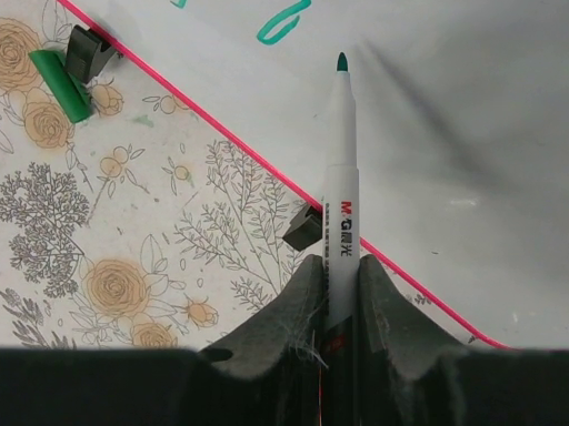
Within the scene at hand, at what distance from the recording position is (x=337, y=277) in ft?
0.414

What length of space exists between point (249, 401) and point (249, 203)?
244 mm

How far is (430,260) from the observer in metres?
0.281

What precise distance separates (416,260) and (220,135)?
0.136 m

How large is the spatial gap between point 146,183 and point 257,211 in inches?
2.66

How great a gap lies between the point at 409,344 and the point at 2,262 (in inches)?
12.39

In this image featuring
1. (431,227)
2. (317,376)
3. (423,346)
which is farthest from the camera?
(431,227)

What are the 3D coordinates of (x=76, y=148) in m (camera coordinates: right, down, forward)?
(-0.120, -0.038, 0.296)

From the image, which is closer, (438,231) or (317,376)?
(317,376)

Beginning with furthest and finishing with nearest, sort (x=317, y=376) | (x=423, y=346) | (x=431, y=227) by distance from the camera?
(x=431, y=227), (x=317, y=376), (x=423, y=346)

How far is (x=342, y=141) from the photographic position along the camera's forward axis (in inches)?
5.36

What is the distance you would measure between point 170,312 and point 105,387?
0.965ft

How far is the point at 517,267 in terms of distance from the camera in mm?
275

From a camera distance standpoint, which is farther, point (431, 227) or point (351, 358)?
point (431, 227)

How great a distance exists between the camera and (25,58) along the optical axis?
28.6cm

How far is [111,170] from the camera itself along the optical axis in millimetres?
297

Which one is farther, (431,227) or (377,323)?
(431,227)

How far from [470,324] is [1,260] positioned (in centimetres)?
29.7

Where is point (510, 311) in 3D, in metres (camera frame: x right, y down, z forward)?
(0.140, 0.061, 0.284)

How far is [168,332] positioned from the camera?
32.2 centimetres

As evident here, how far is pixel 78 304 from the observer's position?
32.5 centimetres

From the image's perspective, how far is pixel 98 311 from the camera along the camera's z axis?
0.325 metres

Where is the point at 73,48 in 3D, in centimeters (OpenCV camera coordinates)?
(-10.1, -8.0, 24.5)
